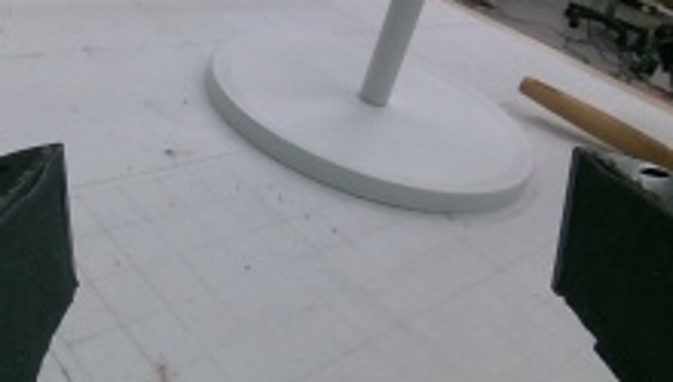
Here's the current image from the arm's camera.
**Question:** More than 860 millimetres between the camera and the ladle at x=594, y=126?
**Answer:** No

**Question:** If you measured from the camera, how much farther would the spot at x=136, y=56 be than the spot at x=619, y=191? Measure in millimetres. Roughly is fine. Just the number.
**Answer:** 310

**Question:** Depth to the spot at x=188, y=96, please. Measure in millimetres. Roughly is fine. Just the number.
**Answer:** 380

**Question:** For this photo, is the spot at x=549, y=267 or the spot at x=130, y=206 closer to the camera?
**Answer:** spot at x=130, y=206

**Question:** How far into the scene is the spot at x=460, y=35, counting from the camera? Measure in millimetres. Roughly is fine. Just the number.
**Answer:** 664

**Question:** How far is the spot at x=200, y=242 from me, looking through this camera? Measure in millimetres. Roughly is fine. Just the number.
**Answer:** 273

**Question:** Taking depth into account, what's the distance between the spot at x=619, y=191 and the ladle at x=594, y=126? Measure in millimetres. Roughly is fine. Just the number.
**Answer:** 439

